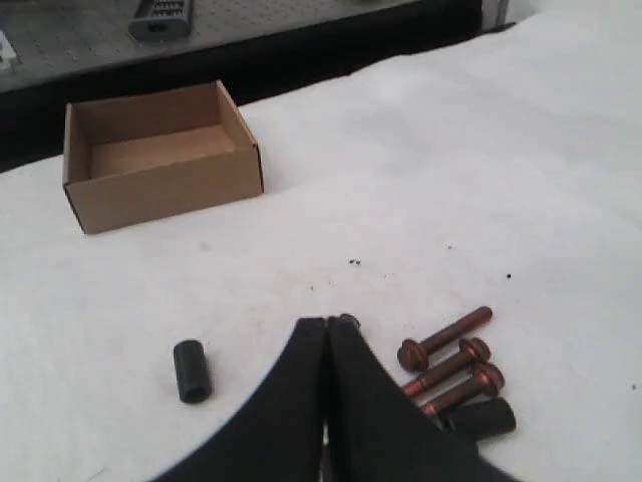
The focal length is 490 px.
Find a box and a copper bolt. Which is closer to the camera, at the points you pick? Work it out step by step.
Box: at (171, 153), depth ≈ 48.3 cm
Copper bolt: at (473, 350), depth ≈ 28.6 cm
Compare the depths: 28.6 < 48.3
Answer: copper bolt
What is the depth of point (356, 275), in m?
0.354
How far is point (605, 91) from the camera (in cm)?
58.7
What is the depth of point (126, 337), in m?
0.313
